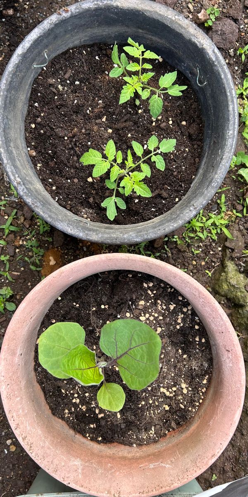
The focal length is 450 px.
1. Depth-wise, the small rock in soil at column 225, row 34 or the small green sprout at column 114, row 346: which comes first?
The small green sprout.
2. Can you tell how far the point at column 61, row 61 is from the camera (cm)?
Approximately 63.6 cm.
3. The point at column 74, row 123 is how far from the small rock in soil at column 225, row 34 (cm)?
Approximately 29.7 cm.
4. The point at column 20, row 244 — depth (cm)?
Approximately 76.7 cm.
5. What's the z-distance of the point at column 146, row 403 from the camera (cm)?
Approximately 62.8 cm.
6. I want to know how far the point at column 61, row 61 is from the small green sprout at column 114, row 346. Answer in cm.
Approximately 39.6 cm.
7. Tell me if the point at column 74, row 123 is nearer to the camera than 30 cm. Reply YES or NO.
NO.
